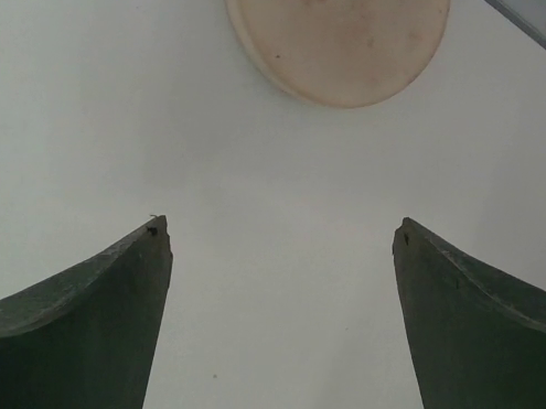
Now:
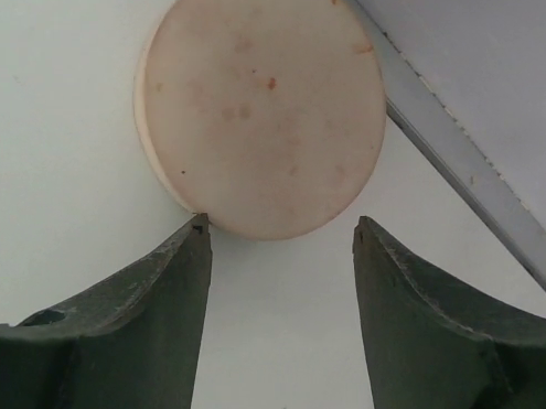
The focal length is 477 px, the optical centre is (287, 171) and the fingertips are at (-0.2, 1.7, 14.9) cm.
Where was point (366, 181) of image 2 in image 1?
[439, 42]
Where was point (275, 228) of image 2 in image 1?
[360, 96]
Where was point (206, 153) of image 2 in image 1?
[294, 37]
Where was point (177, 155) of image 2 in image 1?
[270, 42]
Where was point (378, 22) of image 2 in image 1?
out of view
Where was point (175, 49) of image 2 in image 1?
out of view
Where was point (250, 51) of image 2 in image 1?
out of view
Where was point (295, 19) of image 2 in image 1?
out of view
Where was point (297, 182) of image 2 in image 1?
[375, 52]
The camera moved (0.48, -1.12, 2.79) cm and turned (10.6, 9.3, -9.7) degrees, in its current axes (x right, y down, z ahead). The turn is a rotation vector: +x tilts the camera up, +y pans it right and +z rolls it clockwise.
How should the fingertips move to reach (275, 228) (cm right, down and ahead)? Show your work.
Match in image 1: (360, 96)
Lens distortion: small
Corrected for the turn = (360, 96) rotated by (-10.6, -9.3, 9.7) degrees = (286, 192)
Parallax in y = 192 − 228 = -36 px
Pixels from centre = 192 − 171 = 21 px
Depth = (focal length × move down − pixels from centre × move ahead) ÷ parallax = (477 × (-1.12) − 21 × 2.79) ÷ (-36) = (-534.24 − 58.59) ÷ (-36) = -592.83 ÷ (-36) = 16.5 cm
Right of the camera = (x − centre x) × depth ÷ focal length = (275 − 287) × 16.5 ÷ 477 = -0.4 cm
Down from the camera = (y − centre y) × depth ÷ focal length = (228 − 171) × 16.5 ÷ 477 = 2.0 cm
From the fingertips = (right, down, depth) − fingertips = (-0.4, 2.0, 16.5) − (-0.2, 1.7, 14.9) = (-0.2, 0.3, 1.6) cm
Is that point where the fingertips would close? maybe
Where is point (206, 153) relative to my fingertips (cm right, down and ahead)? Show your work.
Match in image 1: (294, 37)
Lens distortion: small
Corrected for the turn = (294, 37) rotated by (-10.6, -9.3, 9.7) degrees = (232, 124)
Parallax in y = 124 − 153 = -29 px
Pixels from centre = 124 − 171 = -47 px
Depth = (focal length × move down − pixels from centre × move ahead) ÷ parallax = (477 × (-1.12) − (-47) × 2.79) ÷ (-29) = (-534.24 − (-131.13)) ÷ (-29) = -403.11 ÷ (-29) = 13.9 cm
Right of the camera = (x − centre x) × depth ÷ focal length = (206 − 287) × 13.9 ÷ 477 = -2.4 cm
Down from the camera = (y − centre y) × depth ÷ focal length = (153 − 171) × 13.9 ÷ 477 = -0.5 cm
From the fingertips = (right, down, depth) − fingertips = (-2.4, -0.5, 13.9) − (-0.2, 1.7, 14.9) = (-2.2, -2.2, -1.0) cm
Is that point where the fingertips would close? no
